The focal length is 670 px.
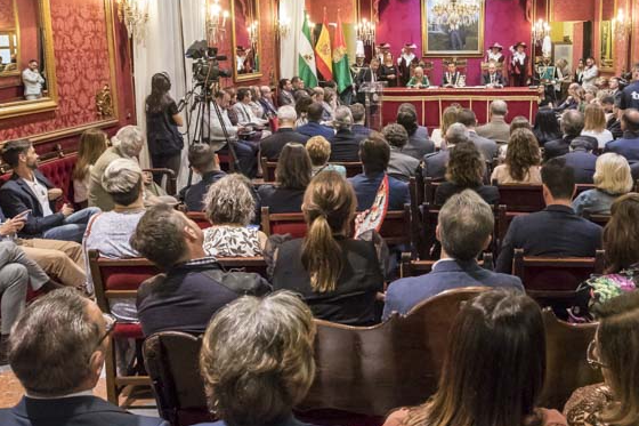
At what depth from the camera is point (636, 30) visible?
1069 centimetres

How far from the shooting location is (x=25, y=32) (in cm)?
551

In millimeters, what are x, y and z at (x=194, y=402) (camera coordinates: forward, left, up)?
(2316, 374, -593)

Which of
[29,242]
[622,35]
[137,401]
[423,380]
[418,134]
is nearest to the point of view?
[423,380]

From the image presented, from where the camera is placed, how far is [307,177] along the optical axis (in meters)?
3.98

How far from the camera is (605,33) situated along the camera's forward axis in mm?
13010

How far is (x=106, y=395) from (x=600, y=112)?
439 cm

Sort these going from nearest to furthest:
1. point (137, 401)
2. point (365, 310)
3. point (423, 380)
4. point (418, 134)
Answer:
point (423, 380) < point (365, 310) < point (137, 401) < point (418, 134)

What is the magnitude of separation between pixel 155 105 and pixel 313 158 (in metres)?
2.96

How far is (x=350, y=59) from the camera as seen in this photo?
49.9 ft

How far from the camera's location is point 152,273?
3110 millimetres

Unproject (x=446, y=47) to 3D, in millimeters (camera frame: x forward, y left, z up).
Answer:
(15283, -3025, 3932)

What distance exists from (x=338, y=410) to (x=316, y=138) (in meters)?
2.74

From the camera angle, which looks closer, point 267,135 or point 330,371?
point 330,371

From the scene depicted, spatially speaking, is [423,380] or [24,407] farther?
[423,380]

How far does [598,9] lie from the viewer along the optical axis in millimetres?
13624

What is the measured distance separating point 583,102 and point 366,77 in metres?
5.75

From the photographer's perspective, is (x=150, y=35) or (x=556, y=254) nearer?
(x=556, y=254)

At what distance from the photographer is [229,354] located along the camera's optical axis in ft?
4.81

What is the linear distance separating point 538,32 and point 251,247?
13.1 m

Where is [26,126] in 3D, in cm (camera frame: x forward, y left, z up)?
(558, 217, 69)

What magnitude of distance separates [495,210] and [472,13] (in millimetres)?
12315

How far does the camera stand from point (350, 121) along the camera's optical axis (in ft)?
19.0
